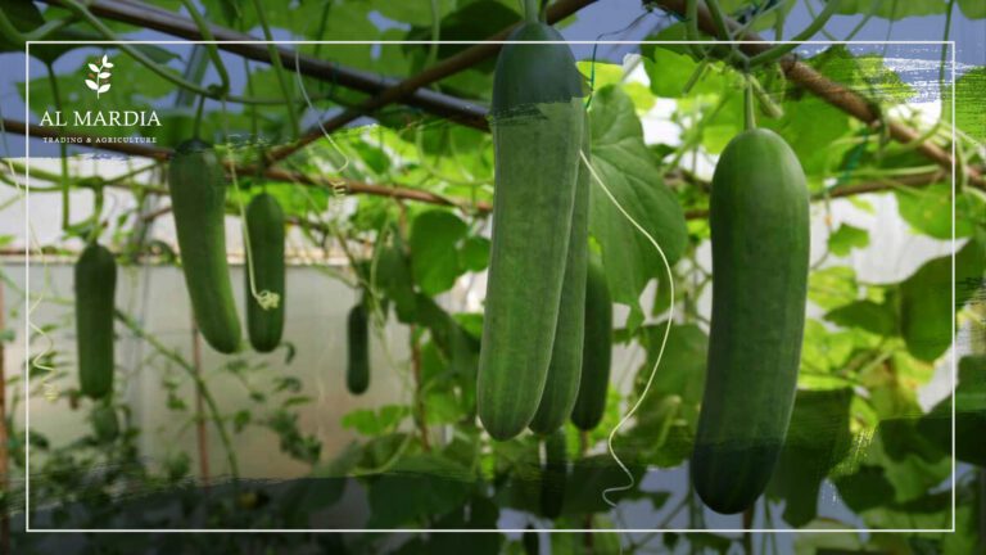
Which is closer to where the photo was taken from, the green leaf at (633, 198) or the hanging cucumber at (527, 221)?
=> hanging cucumber
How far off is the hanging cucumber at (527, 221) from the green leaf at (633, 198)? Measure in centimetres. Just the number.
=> 13.9
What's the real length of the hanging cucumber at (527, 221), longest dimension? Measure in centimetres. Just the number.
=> 17.8
